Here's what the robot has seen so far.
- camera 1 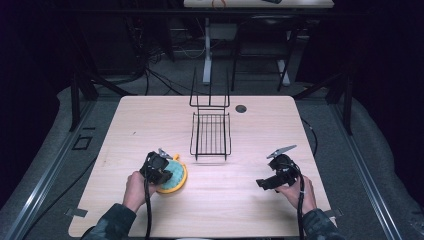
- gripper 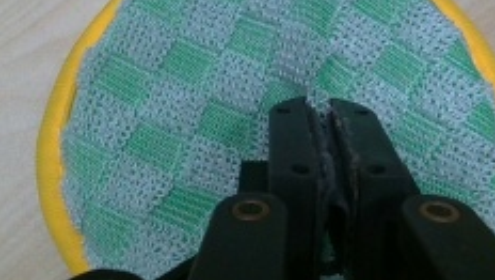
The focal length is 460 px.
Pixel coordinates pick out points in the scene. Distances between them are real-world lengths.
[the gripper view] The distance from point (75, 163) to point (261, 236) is 6.5 centimeters.
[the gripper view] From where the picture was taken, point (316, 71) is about 9.4 centimeters away.
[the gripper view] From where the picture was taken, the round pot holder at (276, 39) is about 10.9 centimeters away.
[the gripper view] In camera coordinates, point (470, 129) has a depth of 10.1 centimeters.
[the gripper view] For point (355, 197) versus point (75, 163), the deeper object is point (75, 163).
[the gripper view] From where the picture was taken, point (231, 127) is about 9.7 centimeters away.
